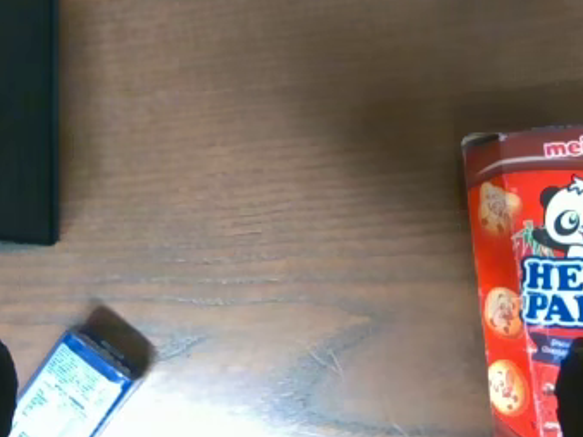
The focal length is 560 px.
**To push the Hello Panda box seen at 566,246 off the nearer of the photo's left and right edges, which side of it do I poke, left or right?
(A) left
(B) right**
(A)

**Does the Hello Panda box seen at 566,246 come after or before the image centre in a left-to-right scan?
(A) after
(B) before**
(A)

